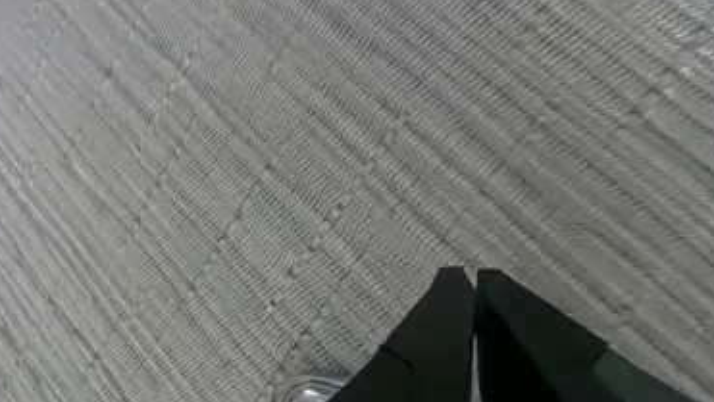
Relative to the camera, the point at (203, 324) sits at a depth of 151 mm.
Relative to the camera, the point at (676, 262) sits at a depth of 99 mm.
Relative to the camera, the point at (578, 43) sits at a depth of 107 mm.
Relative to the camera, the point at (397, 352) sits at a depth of 73 mm.
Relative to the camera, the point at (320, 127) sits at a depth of 136 mm.
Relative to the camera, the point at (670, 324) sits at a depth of 99 mm.
